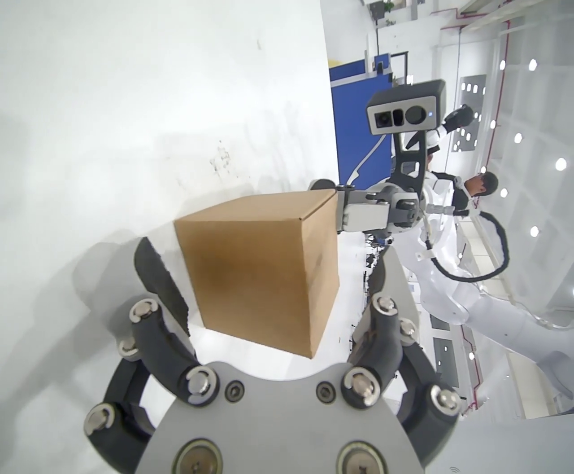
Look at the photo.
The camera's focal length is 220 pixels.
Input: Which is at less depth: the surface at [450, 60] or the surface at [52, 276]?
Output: The surface at [52, 276], I think.
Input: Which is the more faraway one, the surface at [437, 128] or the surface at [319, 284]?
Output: That would be the surface at [437, 128].
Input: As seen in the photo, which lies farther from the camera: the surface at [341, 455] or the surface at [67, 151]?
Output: The surface at [67, 151], it's more distant.
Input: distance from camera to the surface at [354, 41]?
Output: Somewhere near 387.5 centimeters.
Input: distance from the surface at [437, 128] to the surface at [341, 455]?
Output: About 24.2 centimeters apart.
